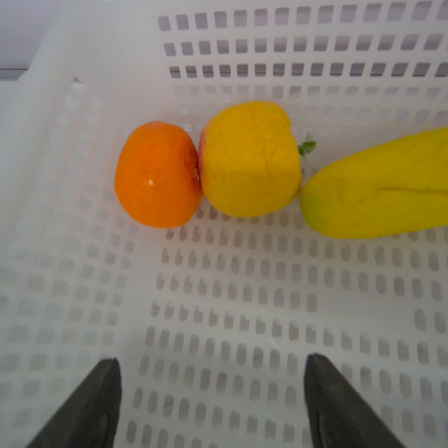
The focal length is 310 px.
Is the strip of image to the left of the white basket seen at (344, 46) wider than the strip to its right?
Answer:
yes
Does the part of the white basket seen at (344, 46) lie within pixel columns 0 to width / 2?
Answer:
no
